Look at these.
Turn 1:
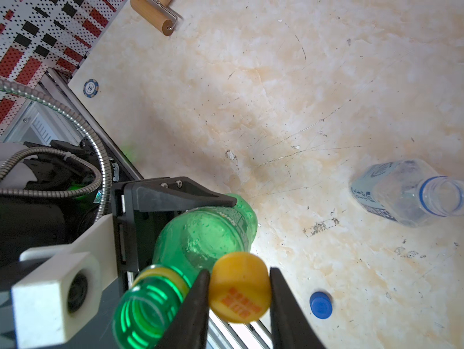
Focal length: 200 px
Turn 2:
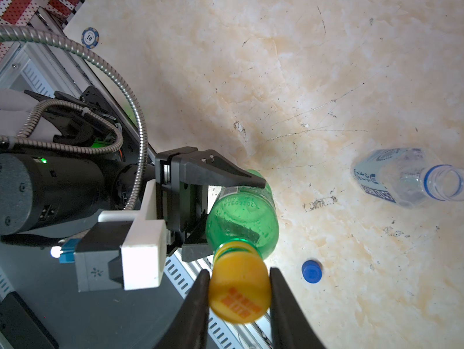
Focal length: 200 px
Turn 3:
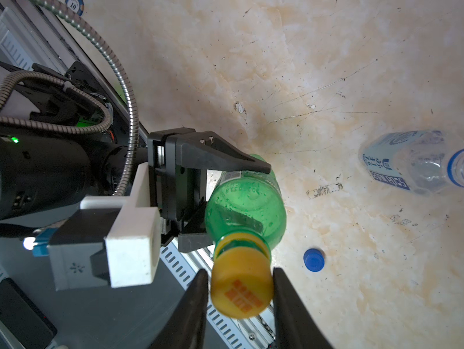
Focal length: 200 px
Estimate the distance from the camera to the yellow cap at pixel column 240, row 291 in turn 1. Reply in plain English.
The yellow cap at pixel column 240, row 291 in turn 1 lies at roughly 3 inches from the camera.
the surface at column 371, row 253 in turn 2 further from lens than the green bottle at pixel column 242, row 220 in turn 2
Yes
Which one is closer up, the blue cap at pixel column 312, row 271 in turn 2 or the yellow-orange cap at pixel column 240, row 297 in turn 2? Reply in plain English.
Depth-wise, of the blue cap at pixel column 312, row 271 in turn 2 and the yellow-orange cap at pixel column 240, row 297 in turn 2, the nearer is the yellow-orange cap.
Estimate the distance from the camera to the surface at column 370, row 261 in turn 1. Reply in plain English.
The photo places the surface at column 370, row 261 in turn 1 at a depth of 11 inches.
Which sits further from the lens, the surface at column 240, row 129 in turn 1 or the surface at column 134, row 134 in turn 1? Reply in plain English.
Between the surface at column 134, row 134 in turn 1 and the surface at column 240, row 129 in turn 1, the greater distance from the camera belongs to the surface at column 134, row 134 in turn 1.
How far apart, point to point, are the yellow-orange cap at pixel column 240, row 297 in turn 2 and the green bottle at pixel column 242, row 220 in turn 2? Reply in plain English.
A string stretched from the yellow-orange cap at pixel column 240, row 297 in turn 2 to the green bottle at pixel column 242, row 220 in turn 2 would measure 3 inches.
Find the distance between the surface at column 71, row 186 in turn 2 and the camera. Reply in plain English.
The distance between the lens and the surface at column 71, row 186 in turn 2 is 7 inches.
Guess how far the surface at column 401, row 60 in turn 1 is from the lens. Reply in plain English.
The depth of the surface at column 401, row 60 in turn 1 is 12 inches.
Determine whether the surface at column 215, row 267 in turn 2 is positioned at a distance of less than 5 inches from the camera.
Yes
